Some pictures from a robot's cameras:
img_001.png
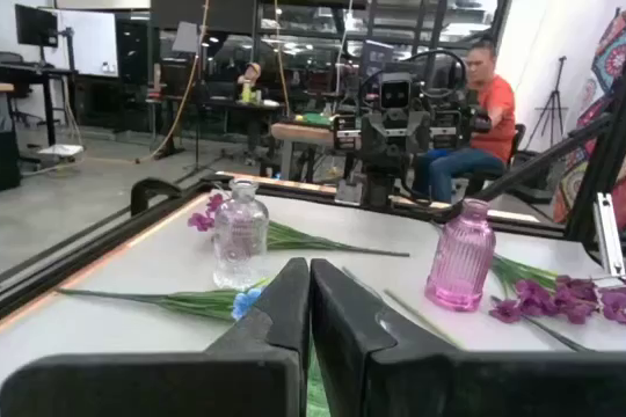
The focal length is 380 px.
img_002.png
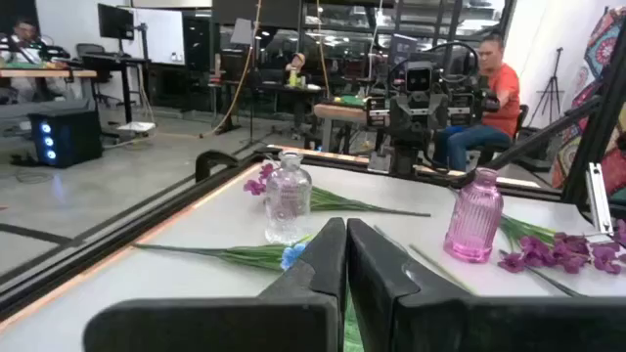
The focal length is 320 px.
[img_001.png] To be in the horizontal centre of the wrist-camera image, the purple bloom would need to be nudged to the left.
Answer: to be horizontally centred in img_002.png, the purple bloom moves left.
